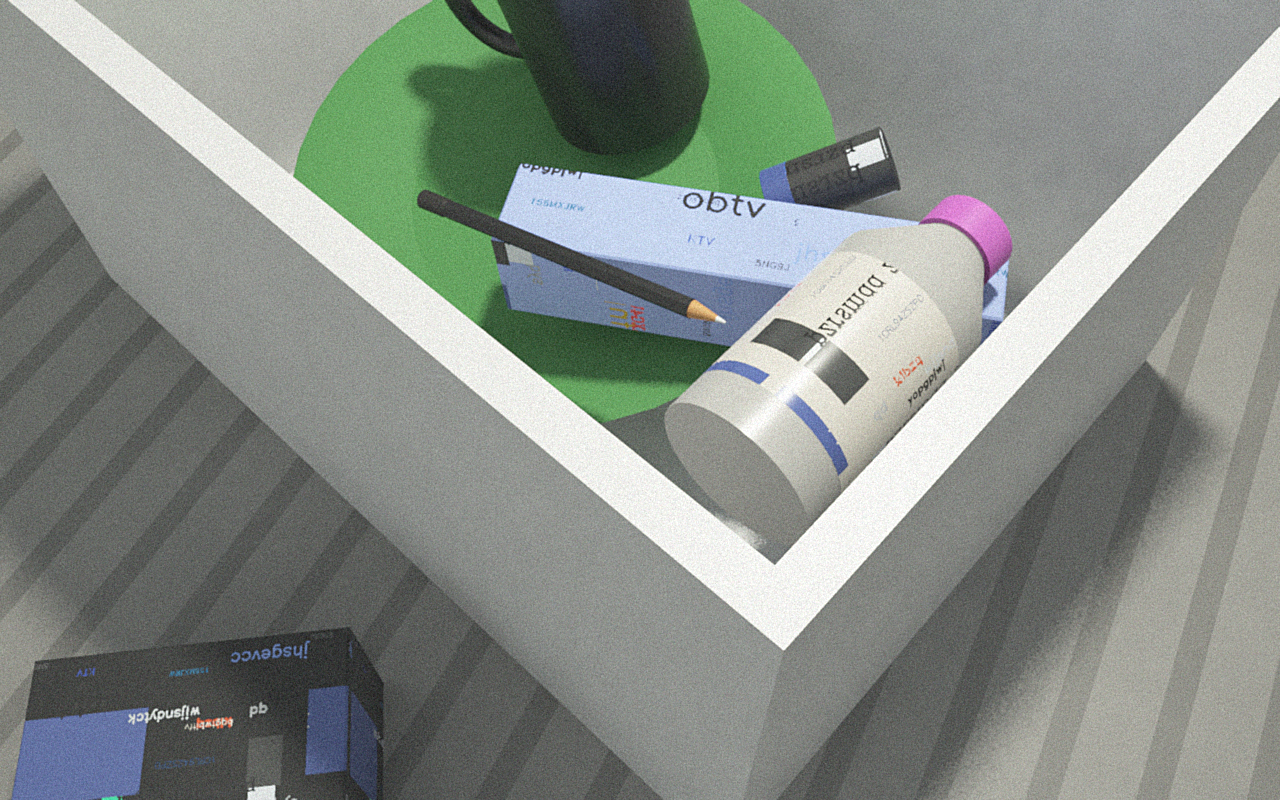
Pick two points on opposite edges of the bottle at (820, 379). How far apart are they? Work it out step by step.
Real size: about 13.1 cm
Edge pixels: (711, 497), (985, 205)
Apparent size = sqrt((985 - 711)^2 + (497 - 205)^2) = 400 px
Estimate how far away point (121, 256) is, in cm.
50.9
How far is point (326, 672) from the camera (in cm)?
40.0
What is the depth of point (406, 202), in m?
0.511
